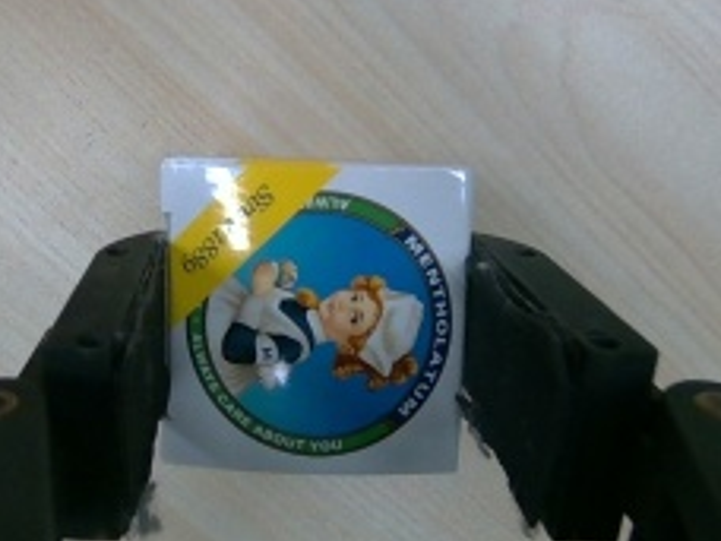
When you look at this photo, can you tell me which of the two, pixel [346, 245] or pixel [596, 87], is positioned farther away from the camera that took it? Pixel [596, 87]
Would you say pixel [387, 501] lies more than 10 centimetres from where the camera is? Yes
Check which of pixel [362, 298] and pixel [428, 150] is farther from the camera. Pixel [428, 150]
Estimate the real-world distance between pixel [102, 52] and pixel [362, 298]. 9.3 centimetres
